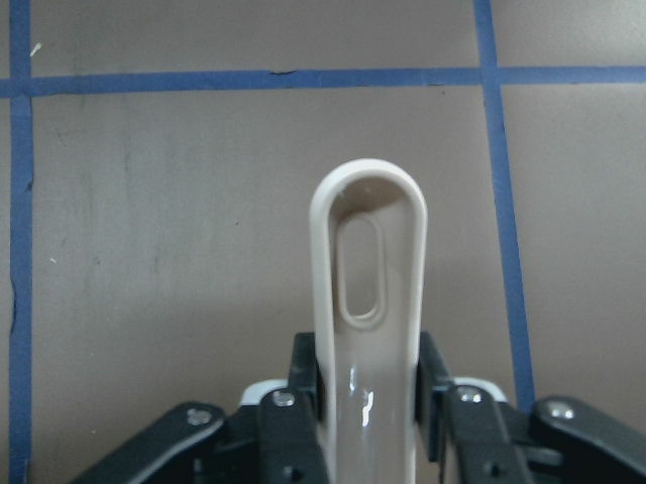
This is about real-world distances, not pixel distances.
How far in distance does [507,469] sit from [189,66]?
0.23 metres

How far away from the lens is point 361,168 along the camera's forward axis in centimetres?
12.9

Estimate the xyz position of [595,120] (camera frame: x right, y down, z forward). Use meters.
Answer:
(0.142, -0.065, 0.254)

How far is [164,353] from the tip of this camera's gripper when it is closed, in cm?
11.0

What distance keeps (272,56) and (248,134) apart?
43 mm

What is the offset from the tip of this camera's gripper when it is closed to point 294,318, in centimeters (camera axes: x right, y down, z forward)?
(-2.9, -0.1, 6.9)

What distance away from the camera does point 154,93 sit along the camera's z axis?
23.5 centimetres

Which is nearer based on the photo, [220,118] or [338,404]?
[338,404]

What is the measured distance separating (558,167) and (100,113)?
23.6 centimetres

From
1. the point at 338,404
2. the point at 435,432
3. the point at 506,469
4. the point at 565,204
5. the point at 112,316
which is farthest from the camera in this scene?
the point at 565,204

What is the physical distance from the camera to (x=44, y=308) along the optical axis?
0.22m

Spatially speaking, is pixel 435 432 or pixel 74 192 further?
pixel 74 192

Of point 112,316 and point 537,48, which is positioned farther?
point 537,48

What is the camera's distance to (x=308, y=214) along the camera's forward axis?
0.23 m

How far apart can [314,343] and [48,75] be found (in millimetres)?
196

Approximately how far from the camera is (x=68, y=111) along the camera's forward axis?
23.1 cm

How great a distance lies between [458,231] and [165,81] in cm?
16.6

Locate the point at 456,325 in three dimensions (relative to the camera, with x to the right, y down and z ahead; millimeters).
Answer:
(62, 42, 235)

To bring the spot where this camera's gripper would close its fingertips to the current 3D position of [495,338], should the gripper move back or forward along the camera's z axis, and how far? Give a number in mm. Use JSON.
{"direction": "forward", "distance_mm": 76}

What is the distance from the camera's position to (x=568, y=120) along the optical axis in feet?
0.83

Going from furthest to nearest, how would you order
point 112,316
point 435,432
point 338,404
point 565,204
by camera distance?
point 565,204, point 112,316, point 338,404, point 435,432

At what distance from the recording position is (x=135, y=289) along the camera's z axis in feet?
0.73

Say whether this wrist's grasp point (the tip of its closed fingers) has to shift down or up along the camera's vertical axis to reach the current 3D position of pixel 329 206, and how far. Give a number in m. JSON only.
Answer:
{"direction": "up", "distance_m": 0.048}

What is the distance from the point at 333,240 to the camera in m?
0.14

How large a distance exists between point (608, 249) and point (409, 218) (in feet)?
0.54

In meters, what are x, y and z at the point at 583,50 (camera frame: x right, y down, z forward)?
(0.139, -0.104, 0.258)

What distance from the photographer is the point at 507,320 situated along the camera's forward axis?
0.24 metres
